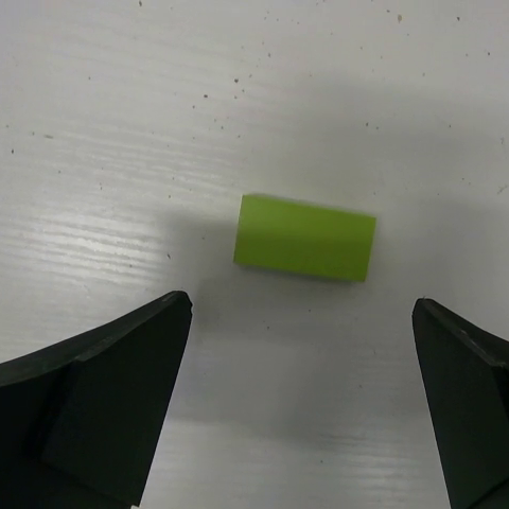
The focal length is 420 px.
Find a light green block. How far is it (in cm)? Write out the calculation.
Location: (306, 237)
Edges: (237, 227), (371, 249)
Size in pixels = √((371 − 237)² + (249 − 227)²) = 136 px
Real size ≈ 5.1 cm
Distance = focal length × real size ÷ size in pixels = 420 × 5.1 ÷ 136 = 15.8 cm
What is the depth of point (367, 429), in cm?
17.7
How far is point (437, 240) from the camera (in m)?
0.17
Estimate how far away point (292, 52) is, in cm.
15.5
